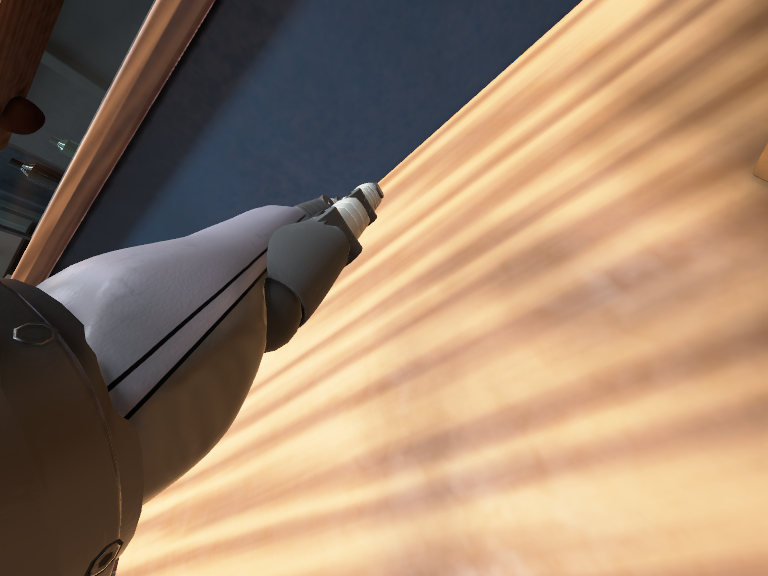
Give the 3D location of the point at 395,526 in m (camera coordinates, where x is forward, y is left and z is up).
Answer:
(0.238, -0.010, -0.205)

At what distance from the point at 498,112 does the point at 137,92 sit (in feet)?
4.044

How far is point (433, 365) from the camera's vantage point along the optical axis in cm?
27.2

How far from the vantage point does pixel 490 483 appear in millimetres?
209

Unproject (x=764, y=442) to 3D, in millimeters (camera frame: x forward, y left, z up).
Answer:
(145, -200, -81)

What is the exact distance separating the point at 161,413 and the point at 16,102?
7.288ft

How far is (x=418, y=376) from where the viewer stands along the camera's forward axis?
0.277 m

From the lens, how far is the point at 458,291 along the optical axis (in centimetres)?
28.5

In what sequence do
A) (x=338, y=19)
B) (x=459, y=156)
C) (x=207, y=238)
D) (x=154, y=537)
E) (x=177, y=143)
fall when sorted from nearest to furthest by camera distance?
(x=207, y=238) → (x=459, y=156) → (x=154, y=537) → (x=338, y=19) → (x=177, y=143)

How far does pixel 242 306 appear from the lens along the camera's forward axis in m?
0.060

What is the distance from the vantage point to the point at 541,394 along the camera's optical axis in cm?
21.1

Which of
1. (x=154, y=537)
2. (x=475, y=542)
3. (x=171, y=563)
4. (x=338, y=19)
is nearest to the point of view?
(x=475, y=542)

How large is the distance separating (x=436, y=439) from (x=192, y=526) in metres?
0.419

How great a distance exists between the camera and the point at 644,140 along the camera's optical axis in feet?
0.765

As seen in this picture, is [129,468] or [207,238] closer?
[129,468]

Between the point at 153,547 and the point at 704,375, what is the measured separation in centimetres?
72.1

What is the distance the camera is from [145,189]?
129.6 cm

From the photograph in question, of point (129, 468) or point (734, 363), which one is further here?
point (734, 363)

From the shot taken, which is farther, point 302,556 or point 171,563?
point 171,563

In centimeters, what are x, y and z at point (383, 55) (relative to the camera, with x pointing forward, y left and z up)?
(114.6, 0.2, 96.3)

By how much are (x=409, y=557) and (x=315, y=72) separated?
4.774 ft

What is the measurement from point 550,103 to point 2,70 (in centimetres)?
193.6

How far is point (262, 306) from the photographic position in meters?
0.067
